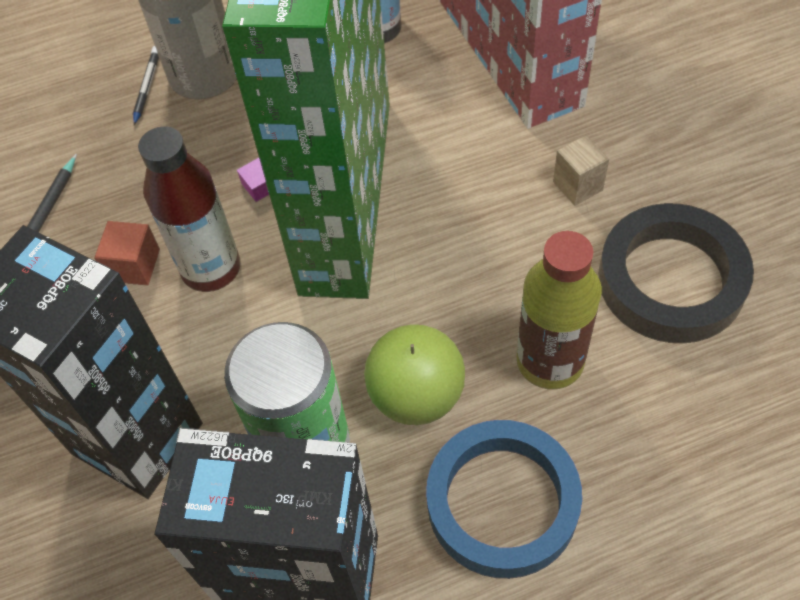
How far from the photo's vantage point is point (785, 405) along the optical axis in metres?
0.692

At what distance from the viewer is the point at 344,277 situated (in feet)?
2.399

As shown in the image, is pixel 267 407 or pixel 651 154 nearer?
pixel 267 407

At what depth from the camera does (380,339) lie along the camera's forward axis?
67.8 centimetres

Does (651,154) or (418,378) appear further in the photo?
(651,154)

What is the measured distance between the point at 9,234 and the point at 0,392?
147 mm

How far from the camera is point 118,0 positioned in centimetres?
94.8

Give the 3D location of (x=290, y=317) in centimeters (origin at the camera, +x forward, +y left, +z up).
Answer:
(75.2, 8.4, -1.4)

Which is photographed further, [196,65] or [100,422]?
[196,65]

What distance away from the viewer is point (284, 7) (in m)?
0.525

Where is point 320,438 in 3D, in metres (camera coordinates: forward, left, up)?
(0.625, 0.051, -0.089)

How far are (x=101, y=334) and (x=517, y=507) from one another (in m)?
0.300

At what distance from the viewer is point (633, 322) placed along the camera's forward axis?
0.721 meters

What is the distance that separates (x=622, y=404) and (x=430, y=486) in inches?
6.13

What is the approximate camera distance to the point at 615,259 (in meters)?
0.735

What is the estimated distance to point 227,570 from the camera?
1.800 ft

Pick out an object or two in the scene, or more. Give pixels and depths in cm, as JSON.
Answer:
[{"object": "bottle", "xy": [558, 312], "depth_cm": 62.0}, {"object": "block", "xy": [129, 251], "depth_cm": 74.8}]
